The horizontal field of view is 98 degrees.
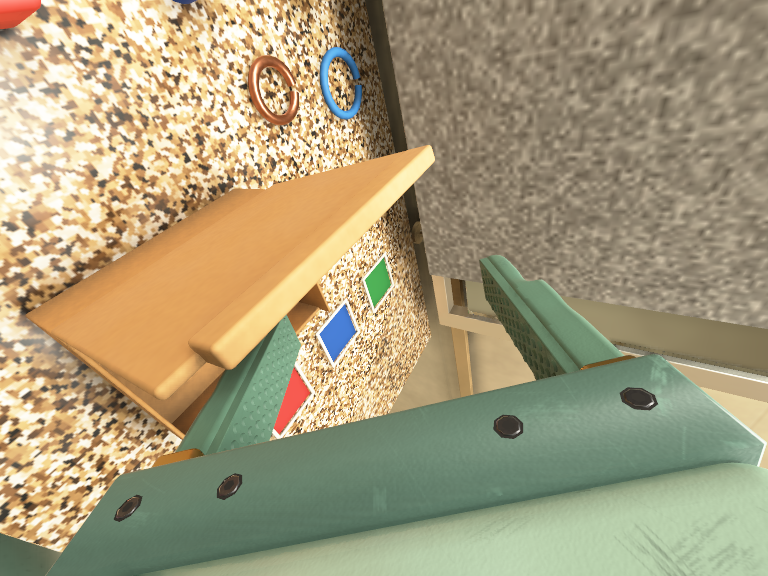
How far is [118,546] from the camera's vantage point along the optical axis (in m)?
0.056

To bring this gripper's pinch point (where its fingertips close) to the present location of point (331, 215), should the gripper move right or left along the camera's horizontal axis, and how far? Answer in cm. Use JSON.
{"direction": "left", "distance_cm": 2.3}

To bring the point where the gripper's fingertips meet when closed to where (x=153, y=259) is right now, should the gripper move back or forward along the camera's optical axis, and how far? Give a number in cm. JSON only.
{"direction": "forward", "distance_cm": 8.3}

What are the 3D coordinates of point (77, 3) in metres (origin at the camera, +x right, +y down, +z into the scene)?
(-0.194, -0.180, 0.212)

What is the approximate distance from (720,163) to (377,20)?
1.473ft

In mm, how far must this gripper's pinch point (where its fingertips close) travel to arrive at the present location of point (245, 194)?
214

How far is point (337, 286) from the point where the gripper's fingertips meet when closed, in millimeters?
338

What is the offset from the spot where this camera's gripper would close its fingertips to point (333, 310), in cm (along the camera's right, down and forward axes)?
(-7.4, 2.5, 33.2)

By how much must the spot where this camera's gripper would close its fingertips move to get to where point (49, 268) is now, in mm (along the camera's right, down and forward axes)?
(-222, -20, 69)

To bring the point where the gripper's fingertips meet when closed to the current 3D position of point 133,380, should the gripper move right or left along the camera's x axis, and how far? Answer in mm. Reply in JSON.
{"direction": "left", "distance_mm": 77}

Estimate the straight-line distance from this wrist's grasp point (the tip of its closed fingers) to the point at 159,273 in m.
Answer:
0.136

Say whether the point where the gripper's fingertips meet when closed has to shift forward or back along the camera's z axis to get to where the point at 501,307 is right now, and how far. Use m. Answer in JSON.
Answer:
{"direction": "back", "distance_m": 0.028}

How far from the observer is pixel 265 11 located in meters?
0.319

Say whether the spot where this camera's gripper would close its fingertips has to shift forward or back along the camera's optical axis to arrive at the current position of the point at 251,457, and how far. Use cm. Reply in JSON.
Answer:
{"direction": "back", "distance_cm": 8.8}

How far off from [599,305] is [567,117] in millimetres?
295

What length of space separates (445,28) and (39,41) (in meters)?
0.313

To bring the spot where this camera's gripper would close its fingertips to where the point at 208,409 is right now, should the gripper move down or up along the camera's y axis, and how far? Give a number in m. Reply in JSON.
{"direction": "down", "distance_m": 0.030}

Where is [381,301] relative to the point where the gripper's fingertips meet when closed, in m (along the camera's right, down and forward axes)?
(-0.005, 0.016, 0.433)

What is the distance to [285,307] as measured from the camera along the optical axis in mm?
109

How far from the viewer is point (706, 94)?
0.880ft
